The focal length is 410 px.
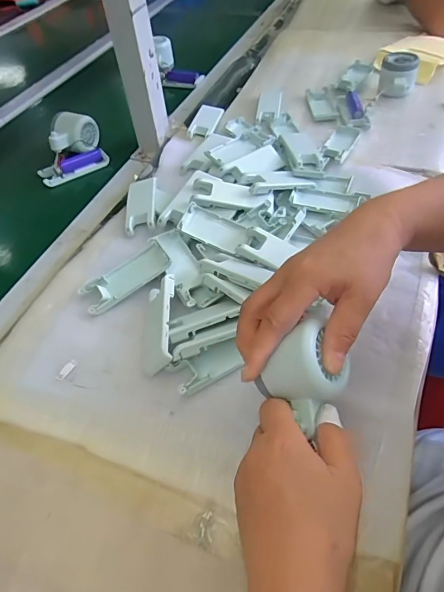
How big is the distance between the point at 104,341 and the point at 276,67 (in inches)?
26.44

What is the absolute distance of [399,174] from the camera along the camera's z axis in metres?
0.547

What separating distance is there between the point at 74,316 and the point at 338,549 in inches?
12.74

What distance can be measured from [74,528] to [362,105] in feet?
2.217

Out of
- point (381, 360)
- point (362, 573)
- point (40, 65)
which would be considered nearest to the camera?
point (362, 573)

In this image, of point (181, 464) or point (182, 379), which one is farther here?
point (182, 379)

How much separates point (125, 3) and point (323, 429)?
520 mm

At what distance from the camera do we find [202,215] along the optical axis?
478mm

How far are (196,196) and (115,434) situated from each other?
283 mm

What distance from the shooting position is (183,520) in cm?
31.3

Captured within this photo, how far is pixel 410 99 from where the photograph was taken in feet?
2.177

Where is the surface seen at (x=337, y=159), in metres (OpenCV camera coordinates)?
(0.159, -0.189, 0.562)

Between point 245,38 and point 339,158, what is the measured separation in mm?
532

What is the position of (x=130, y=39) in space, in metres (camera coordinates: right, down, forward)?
(-0.117, -0.328, 0.519)

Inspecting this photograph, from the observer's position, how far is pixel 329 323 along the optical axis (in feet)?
0.890

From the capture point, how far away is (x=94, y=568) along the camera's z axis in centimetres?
29.9

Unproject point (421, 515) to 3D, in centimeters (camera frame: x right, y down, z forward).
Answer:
(19.8, 21.8, 40.4)

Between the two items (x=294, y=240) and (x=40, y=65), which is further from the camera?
(x=40, y=65)

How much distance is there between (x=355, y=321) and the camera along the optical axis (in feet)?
0.895

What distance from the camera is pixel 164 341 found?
37.8 cm

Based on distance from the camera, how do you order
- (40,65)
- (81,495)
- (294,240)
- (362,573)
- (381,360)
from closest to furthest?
(362,573) < (81,495) < (381,360) < (294,240) < (40,65)

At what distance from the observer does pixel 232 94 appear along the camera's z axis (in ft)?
2.491
